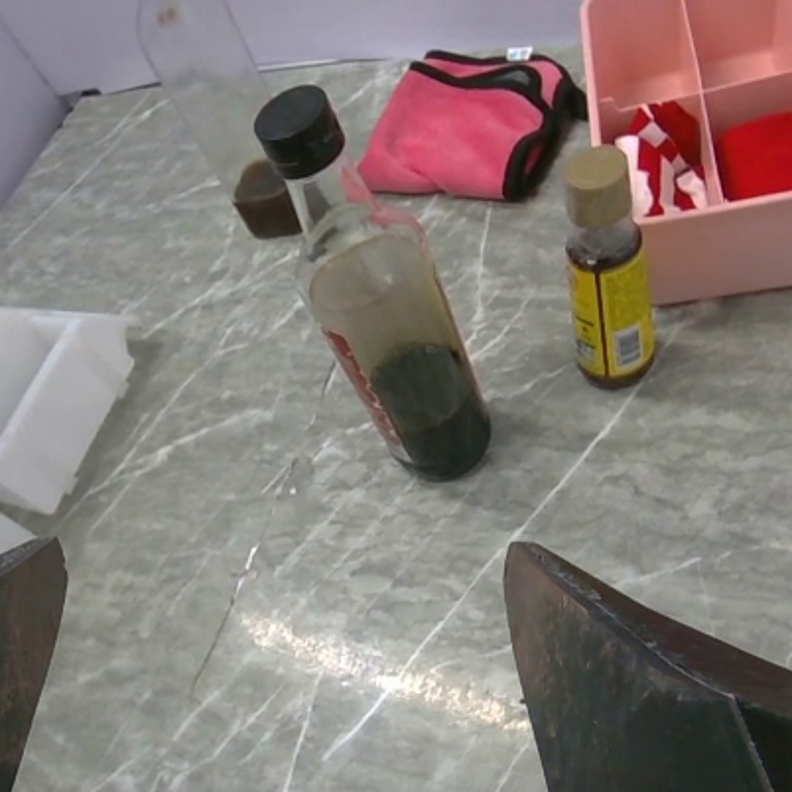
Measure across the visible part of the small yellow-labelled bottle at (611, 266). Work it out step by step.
Physical size: about 3.6 cm
Opposite edges: (570, 271), (644, 263)
Size in pixels = sqrt((644 - 570)^2 + (271 - 263)^2) = 74 px
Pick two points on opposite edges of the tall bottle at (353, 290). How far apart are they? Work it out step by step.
Physical size: about 6.0 cm
Opposite edges: (310, 306), (433, 262)
Size in pixels = sqrt((433 - 310)^2 + (306 - 262)^2) = 131 px
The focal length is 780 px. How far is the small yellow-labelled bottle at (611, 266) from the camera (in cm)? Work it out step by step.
Distance from the camera = focal length * physical size / size in pixels = 780 * 3.6 / 74 = 37.9 cm
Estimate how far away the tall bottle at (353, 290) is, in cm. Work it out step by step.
Distance from the camera = focal length * physical size / size in pixels = 780 * 6.0 / 131 = 35.7 cm
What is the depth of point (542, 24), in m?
0.649
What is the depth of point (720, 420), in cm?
43.1
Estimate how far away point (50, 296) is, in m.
0.747
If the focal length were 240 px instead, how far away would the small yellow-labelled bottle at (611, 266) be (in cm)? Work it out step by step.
Distance from the camera = focal length * physical size / size in pixels = 240 * 3.6 / 74 = 11.7 cm
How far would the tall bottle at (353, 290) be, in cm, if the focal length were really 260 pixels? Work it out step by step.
Distance from the camera = focal length * physical size / size in pixels = 260 * 6.0 / 131 = 11.9 cm
